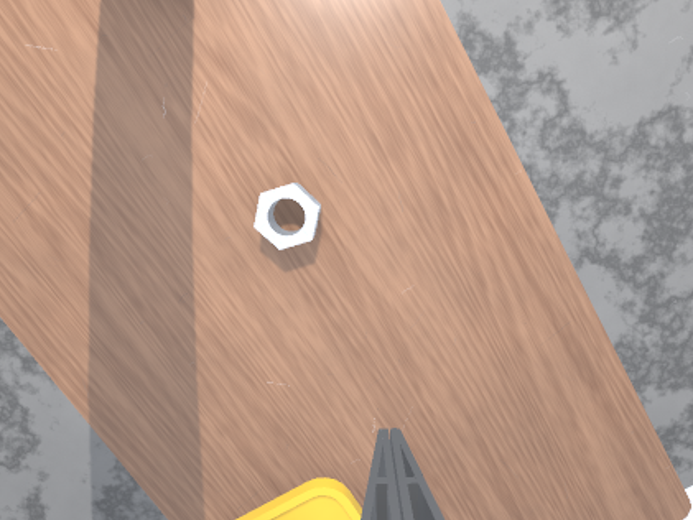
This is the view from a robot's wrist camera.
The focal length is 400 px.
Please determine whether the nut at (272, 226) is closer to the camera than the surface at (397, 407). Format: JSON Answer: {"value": true}
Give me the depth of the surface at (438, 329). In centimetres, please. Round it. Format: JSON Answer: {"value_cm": 29}
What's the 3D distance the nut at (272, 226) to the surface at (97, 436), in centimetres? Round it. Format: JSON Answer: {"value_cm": 22}
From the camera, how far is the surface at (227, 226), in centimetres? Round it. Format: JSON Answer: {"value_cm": 28}
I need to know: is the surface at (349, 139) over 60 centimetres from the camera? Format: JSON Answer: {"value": false}
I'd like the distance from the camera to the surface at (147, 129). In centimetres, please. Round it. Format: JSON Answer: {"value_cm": 26}
